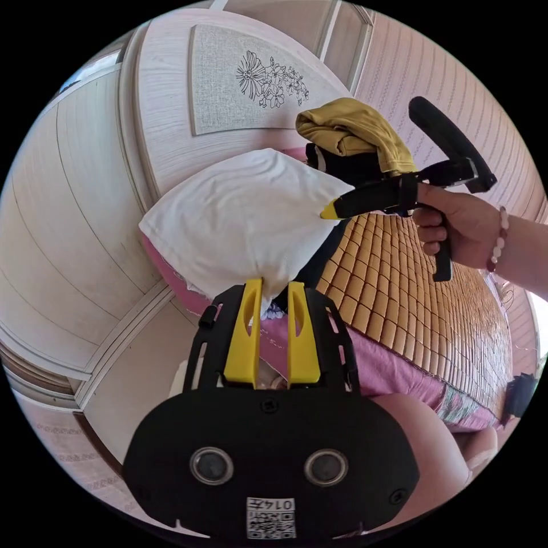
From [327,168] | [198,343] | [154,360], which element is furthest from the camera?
[154,360]

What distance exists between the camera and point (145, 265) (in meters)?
0.465

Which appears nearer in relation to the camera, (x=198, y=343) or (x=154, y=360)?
(x=198, y=343)

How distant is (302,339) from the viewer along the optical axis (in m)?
0.076

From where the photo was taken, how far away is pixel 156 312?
654 millimetres

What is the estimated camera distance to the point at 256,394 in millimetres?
49

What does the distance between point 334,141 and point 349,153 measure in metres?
0.052

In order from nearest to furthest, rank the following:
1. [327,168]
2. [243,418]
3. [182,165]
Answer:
[243,418]
[182,165]
[327,168]

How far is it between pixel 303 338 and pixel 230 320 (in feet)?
0.132

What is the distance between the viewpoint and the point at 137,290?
1.595 feet

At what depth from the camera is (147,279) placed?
50.9 centimetres

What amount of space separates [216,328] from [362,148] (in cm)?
42.2

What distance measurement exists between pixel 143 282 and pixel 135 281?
0.043 meters

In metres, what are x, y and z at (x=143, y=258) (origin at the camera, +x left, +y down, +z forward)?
(0.469, -0.075, 0.442)

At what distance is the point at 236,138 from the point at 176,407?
0.510m

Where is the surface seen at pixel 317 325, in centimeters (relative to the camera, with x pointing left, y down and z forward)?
(-2.1, 2.5, 8.3)

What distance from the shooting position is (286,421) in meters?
0.041

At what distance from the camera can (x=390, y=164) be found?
23.7cm

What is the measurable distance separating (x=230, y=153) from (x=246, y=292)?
42.9 centimetres

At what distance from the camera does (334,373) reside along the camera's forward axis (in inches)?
2.37

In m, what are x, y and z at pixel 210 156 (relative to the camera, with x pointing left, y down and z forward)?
(0.160, -0.295, 0.295)

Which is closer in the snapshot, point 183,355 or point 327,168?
point 327,168

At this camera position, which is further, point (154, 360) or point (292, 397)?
point (154, 360)
